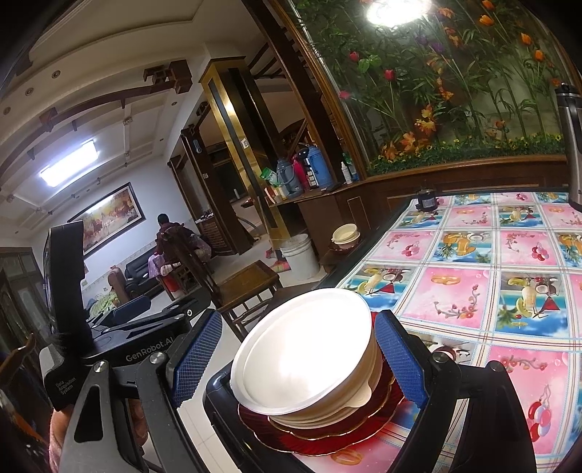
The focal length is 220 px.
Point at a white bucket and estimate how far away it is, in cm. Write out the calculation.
Pixel: (298, 251)
Opposite edges: (289, 263), (313, 251)
Size in the image = √((313 − 289)² + (263 − 251)²) = 27 px
Physical size ≈ 25.7 cm
Depth = focal length × physical size / size in the image = 220 × 25.7 / 27 = 209.4 cm
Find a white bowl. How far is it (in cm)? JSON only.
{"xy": [310, 344], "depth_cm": 22.1}
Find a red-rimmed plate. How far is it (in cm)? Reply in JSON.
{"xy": [279, 440], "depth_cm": 16.7}
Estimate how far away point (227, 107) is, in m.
1.923
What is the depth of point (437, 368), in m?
0.065
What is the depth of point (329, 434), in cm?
15.3
